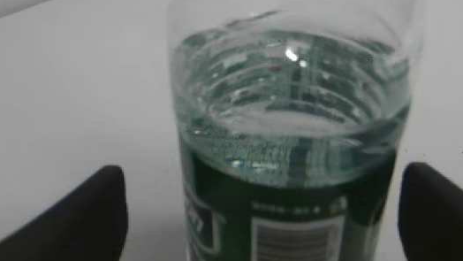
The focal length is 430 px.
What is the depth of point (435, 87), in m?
0.26
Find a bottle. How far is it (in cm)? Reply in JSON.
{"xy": [295, 11], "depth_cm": 36.4}
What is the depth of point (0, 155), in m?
0.20
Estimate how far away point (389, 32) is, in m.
0.33
